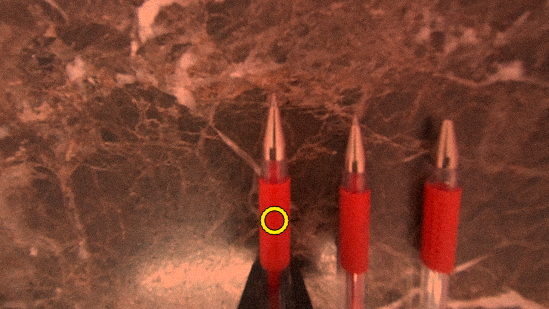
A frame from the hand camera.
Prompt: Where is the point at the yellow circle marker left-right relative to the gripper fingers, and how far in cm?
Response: 0.2 centimeters right

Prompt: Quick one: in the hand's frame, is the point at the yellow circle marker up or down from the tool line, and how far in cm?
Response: 2.2 centimeters up

